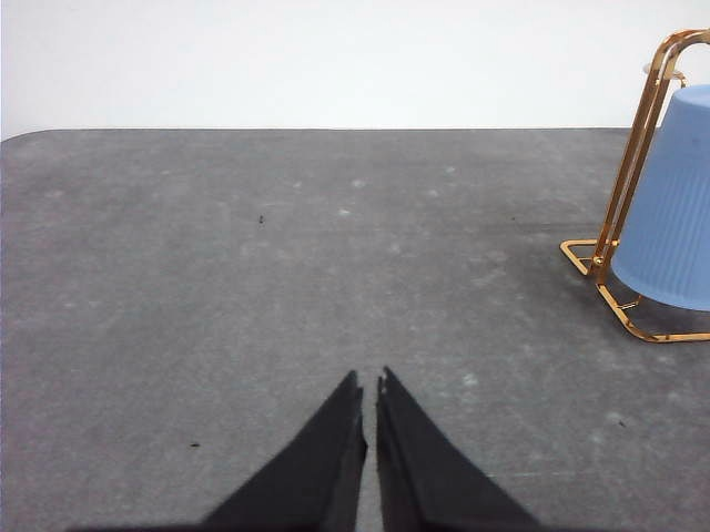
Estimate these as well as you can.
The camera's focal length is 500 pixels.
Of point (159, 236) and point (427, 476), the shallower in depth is point (427, 476).
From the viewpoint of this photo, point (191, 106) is 27.5 in away.
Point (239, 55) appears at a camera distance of 26.3 in.
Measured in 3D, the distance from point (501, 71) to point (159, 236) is 19.9 in.
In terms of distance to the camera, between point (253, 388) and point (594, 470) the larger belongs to point (253, 388).
